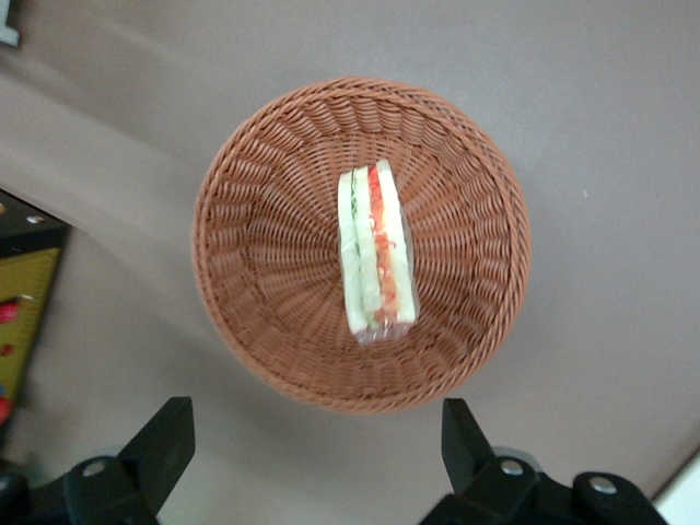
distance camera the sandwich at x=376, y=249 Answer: About 0.318m.
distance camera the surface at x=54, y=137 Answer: About 0.431m.
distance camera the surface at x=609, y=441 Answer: About 0.431m.
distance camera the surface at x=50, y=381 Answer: About 0.498m.
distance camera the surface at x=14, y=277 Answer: About 0.405m.
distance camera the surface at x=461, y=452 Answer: About 0.121m.
